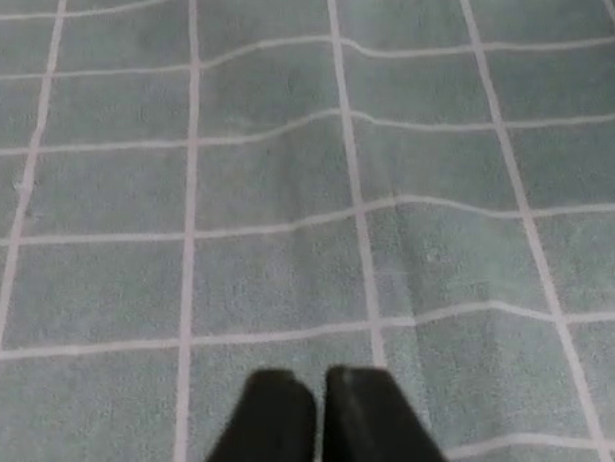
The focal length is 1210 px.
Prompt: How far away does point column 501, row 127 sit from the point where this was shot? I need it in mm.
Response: Depth: 359 mm.

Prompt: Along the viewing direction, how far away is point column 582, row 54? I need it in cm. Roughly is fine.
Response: The camera is 38 cm from point column 582, row 54.

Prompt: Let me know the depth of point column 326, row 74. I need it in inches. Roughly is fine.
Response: Its depth is about 15 in.

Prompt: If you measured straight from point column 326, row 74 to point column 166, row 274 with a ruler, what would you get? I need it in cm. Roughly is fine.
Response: ~9 cm

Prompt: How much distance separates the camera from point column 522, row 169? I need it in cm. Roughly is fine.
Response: Estimated at 34 cm.

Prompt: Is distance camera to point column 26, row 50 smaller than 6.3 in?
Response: No.

